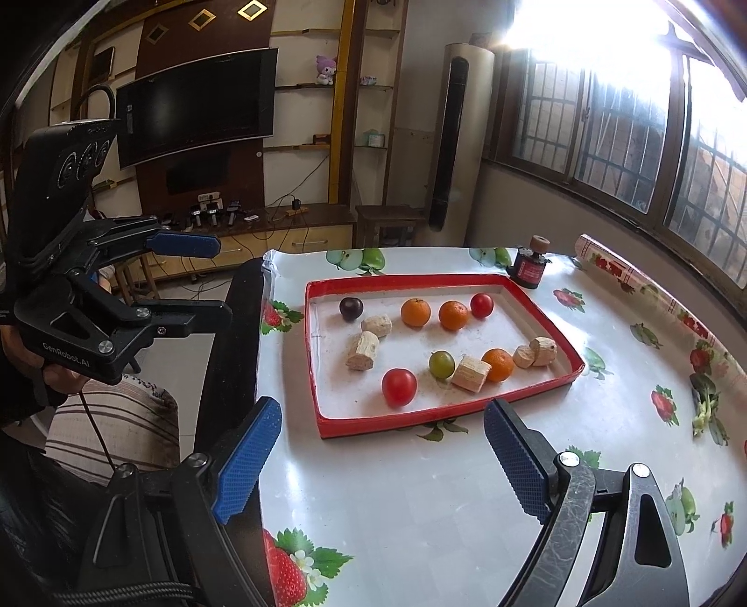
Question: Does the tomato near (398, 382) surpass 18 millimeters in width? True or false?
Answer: True.

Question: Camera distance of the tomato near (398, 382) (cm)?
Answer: Approximately 24.1 centimeters.

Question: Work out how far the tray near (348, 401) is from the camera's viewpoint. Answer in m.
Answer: 0.250 meters.

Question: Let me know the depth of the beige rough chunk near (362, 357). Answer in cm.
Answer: Estimated at 26.5 centimeters.

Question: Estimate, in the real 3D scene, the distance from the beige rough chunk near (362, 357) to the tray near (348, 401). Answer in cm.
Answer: approx 4.2 centimeters

